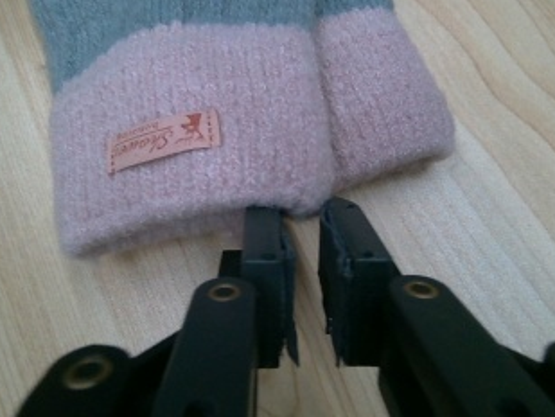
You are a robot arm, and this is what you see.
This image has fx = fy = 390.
- Measure the small orange tag for me, longest side.
- 27 mm
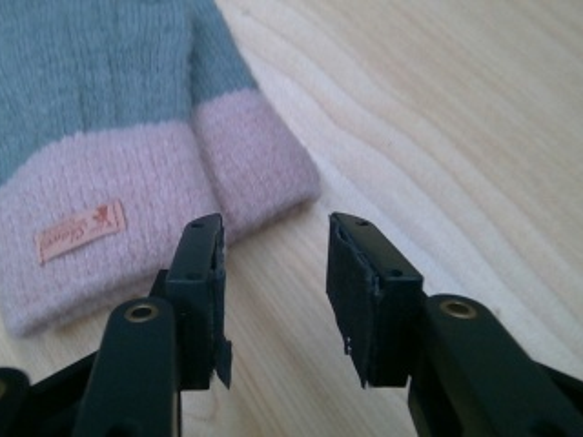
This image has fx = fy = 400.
- Measure the small orange label for me, longest side.
- 31 mm
